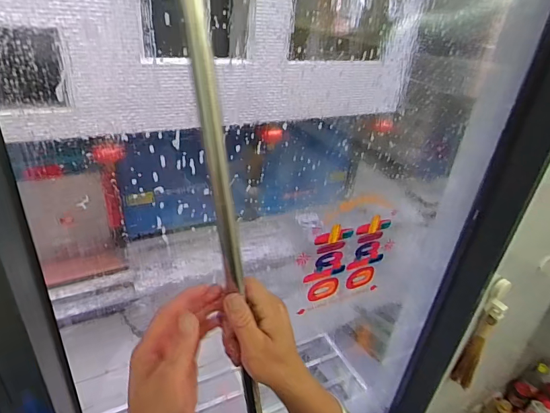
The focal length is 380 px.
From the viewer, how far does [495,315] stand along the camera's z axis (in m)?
1.083

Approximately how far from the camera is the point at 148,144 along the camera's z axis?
1.615ft

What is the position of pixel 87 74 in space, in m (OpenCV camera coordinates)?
(-0.218, -0.153, 0.437)

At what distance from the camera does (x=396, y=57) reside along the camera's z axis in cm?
60.6

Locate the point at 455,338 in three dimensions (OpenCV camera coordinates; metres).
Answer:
(0.580, 0.422, 1.208)

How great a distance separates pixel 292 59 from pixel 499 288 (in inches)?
36.02

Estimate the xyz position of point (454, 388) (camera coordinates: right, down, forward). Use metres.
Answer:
(0.607, 0.614, 1.270)

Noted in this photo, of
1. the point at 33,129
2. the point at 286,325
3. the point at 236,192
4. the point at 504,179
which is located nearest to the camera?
the point at 286,325

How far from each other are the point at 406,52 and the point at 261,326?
19.39 inches

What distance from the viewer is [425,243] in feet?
3.813

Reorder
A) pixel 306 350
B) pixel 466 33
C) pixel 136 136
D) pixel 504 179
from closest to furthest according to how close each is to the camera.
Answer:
pixel 136 136, pixel 466 33, pixel 504 179, pixel 306 350

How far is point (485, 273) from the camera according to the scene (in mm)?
1055

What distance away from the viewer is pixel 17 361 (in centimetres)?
42.8

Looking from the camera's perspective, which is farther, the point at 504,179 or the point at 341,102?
the point at 504,179

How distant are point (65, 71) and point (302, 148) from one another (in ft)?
1.134

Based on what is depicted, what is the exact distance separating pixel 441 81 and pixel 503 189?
402 millimetres

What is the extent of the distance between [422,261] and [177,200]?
0.929 metres

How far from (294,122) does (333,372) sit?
5.927 ft

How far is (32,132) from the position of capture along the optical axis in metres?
0.426

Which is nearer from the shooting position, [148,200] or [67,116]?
[67,116]

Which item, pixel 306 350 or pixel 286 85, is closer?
pixel 286 85

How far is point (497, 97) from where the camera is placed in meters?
0.864

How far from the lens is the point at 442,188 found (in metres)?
1.064
